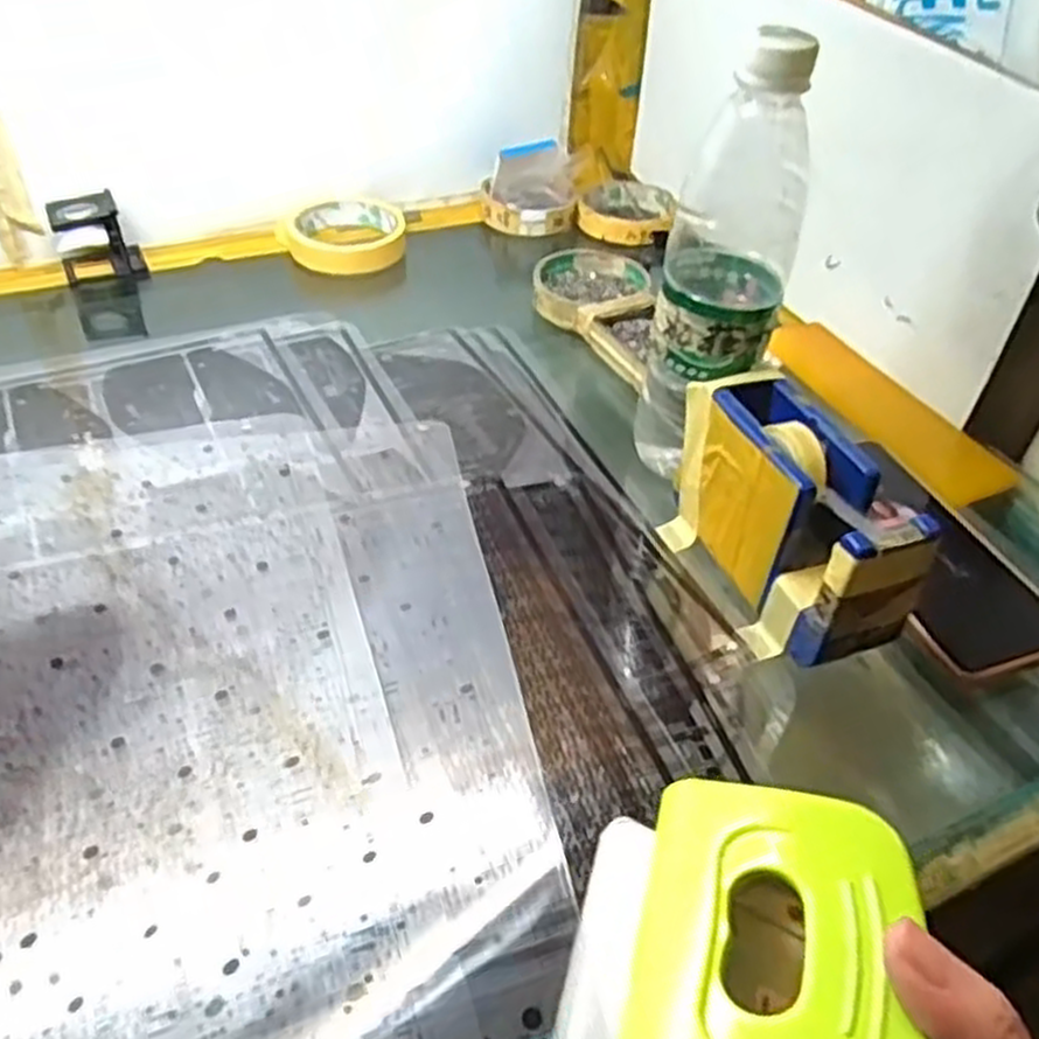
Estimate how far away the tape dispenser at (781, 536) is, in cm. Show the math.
Edge pixels: (686, 395), (910, 614)
Physical size ≈ 14.9 cm
Size in pixels = sqrt((910 - 686)^2 + (614 - 395)^2) = 313 px
Focal length ≈ 910 px
Depth = focal length * physical size / size in pixels = 910 * 14.9 / 313 = 43.3 cm
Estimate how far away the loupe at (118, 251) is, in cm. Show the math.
Edge pixels: (105, 189), (135, 279)
Physical size ≈ 6.8 cm
Size in pixels = sqrt((135 - 105)^2 + (279 - 189)^2) = 95 px
Depth = focal length * physical size / size in pixels = 910 * 6.8 / 95 = 65.1 cm
